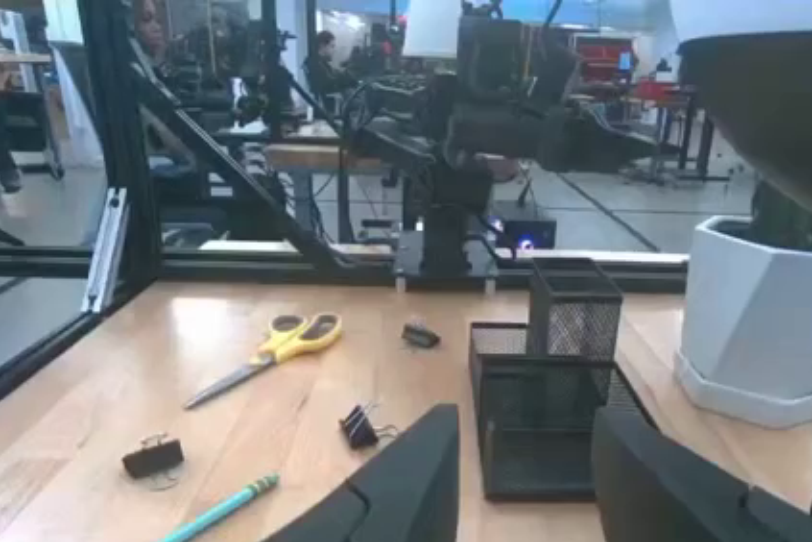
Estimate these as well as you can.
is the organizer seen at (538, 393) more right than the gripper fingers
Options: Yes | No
Yes
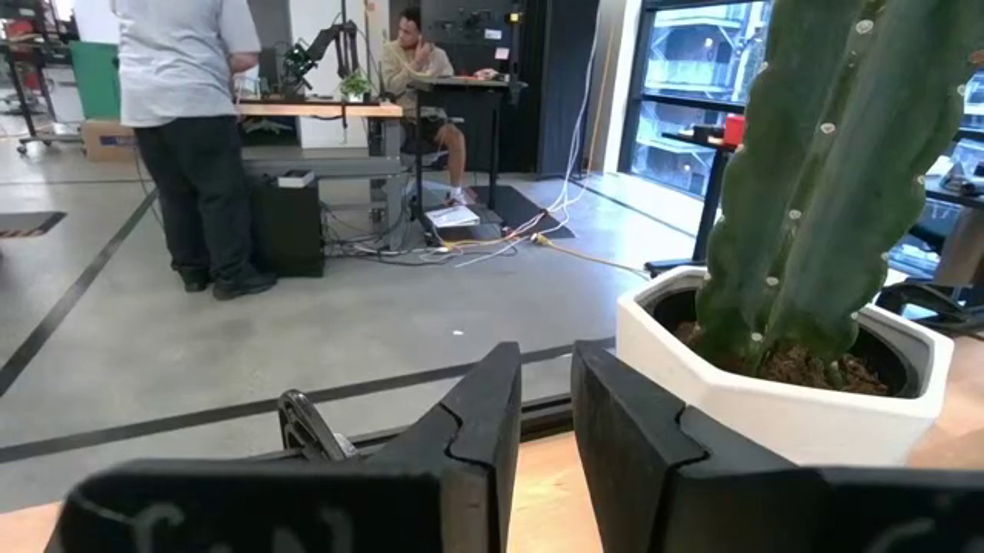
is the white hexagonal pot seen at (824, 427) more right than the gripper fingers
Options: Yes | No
Yes
